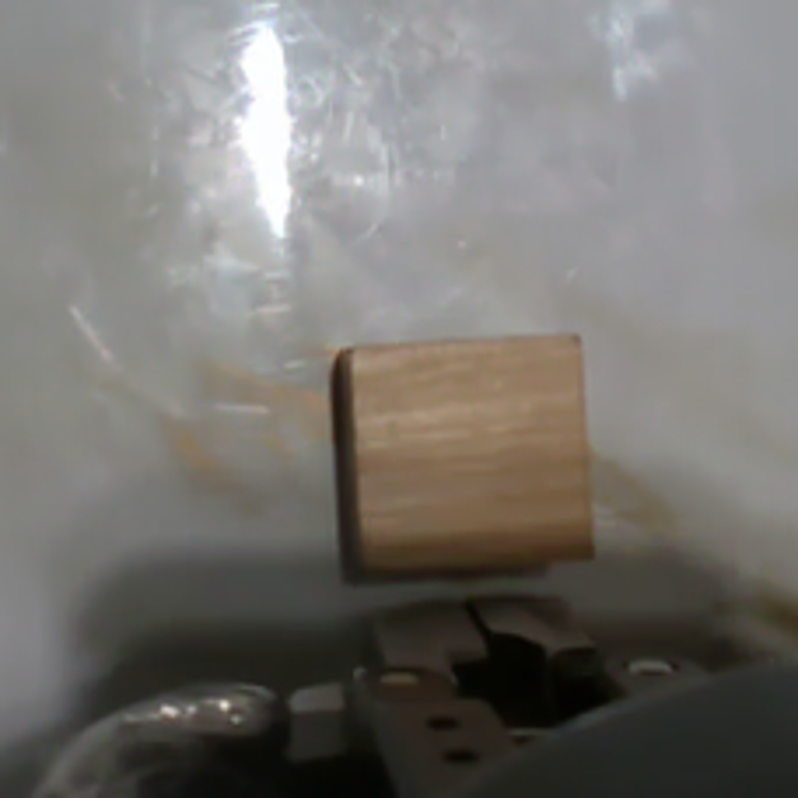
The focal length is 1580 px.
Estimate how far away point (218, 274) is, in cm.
23.6
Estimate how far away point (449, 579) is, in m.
0.220
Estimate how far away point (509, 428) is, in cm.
20.5
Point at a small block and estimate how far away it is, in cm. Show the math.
Location: (460, 453)
Opposite edges: (337, 466), (588, 451)
Size in the image = sqrt((588 - 337)**2 + (466 - 451)**2) = 251 px
Real size ~ 3.3 cm
Distance from the camera = focal length * real size / size in the image = 1580 * 3.3 / 251 = 20.8 cm
